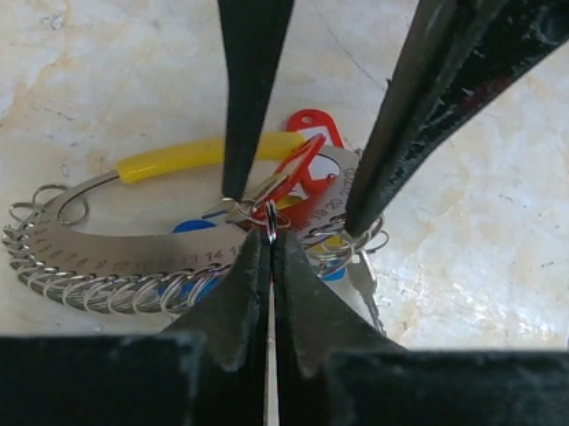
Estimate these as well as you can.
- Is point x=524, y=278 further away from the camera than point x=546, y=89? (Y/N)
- N
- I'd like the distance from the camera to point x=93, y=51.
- 0.255 meters
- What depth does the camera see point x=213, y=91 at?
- 0.251 meters
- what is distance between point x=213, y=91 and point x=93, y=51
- 0.064 meters
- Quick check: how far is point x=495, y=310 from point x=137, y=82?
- 0.187 meters
